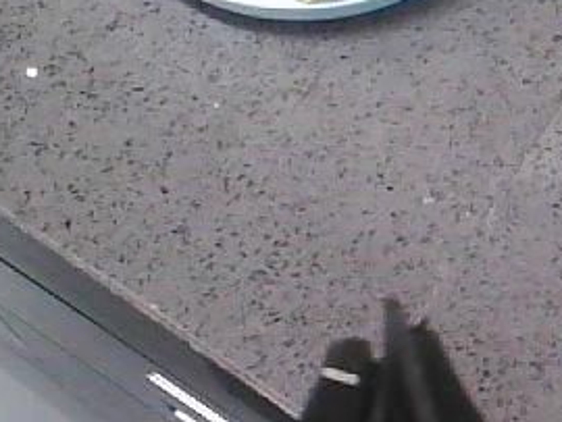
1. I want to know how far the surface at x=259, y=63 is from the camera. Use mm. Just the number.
393
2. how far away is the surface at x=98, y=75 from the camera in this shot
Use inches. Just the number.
15.6
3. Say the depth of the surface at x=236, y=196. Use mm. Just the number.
368
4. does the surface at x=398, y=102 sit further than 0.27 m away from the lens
Yes
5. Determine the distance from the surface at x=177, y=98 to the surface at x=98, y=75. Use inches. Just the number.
1.3
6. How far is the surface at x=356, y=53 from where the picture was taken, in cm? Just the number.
39.1
